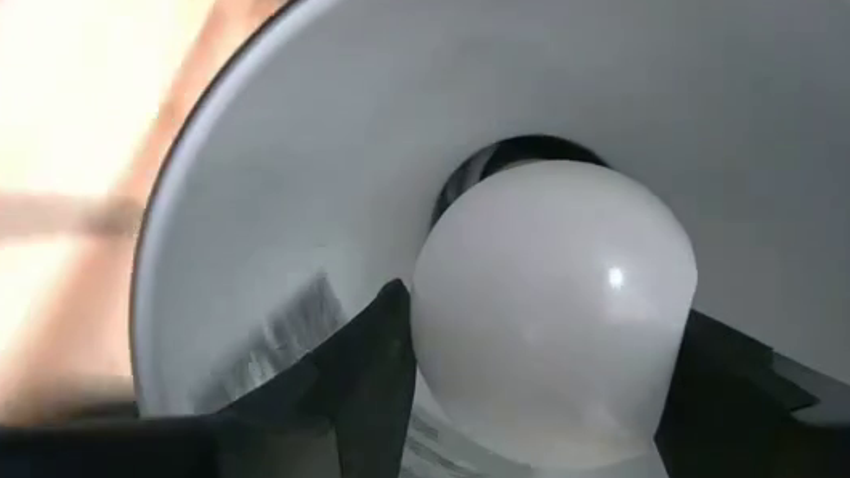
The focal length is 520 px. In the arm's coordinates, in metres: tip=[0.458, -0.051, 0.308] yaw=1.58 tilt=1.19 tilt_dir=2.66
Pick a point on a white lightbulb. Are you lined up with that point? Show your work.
White lightbulb: at (550, 308)
Going straight down, the gripper lands at: (540, 317)
Offset right in the picture ≈ -0.020 m
Offset up in the picture ≈ -0.010 m
Picture right, in the arm's axes = (cos(yaw), sin(yaw)) = (cos(1.58), sin(1.58)) = (-0.009, 1.000)
Picture up, in the arm's axes = (-sin(yaw), cos(yaw)) = (-1.000, -0.009)
Move = offset right × picture right + offset up × picture up = -0.020 × (-0.009, 1.000) + (-0.010) × (-1.000, -0.009) = (0.010, -0.020) m
Goal = tip + move = (0.458, -0.051) + (0.010, -0.020) = (0.468, -0.071) m
Length of the move = √(0.010² + (-0.020)²) = 0.022 m
Lined up (within 0.02 m)? 0.022 ≥ 0.02, so no
